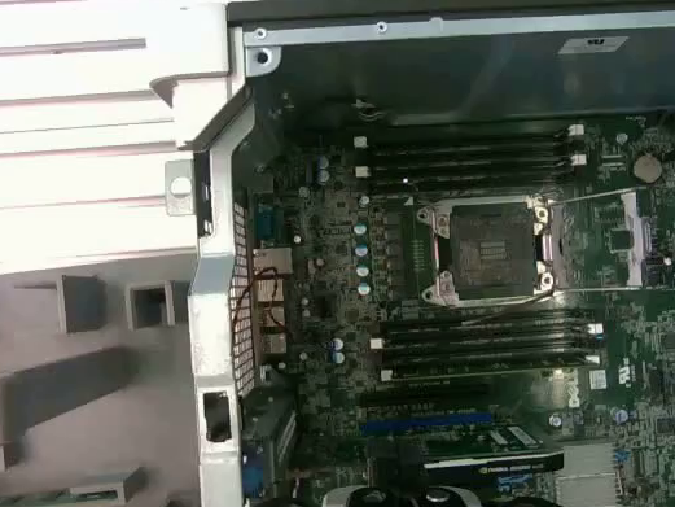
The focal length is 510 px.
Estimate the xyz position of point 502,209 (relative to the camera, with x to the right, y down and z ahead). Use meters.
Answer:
(0.115, -0.031, 0.354)

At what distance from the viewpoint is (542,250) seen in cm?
34.9

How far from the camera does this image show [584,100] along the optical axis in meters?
0.33

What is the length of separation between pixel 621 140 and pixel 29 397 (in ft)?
1.30

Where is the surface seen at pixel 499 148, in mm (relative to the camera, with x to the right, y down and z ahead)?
(115, -74, 358)

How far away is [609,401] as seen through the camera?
0.35m

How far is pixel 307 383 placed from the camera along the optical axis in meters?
0.35

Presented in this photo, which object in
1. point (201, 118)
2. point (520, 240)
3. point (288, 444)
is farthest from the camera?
point (520, 240)

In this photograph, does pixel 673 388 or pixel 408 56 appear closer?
pixel 408 56

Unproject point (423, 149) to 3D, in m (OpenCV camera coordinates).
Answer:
(0.060, -0.073, 0.360)

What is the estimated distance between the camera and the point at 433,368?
35.0 centimetres

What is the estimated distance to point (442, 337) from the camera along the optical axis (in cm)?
35.1

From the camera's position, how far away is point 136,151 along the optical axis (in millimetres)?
386

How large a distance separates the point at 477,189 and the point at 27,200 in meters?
0.33

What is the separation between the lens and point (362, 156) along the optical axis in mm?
348

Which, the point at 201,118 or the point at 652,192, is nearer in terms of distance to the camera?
the point at 201,118

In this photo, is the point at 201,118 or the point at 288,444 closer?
the point at 201,118

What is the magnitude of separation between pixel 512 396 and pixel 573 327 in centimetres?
6.4

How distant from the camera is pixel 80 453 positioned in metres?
0.37

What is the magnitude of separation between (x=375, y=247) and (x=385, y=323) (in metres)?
0.05

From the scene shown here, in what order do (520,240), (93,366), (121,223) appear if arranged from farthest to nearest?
(121,223) > (520,240) > (93,366)

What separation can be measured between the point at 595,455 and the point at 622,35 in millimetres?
265

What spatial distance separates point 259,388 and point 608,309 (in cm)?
24.6
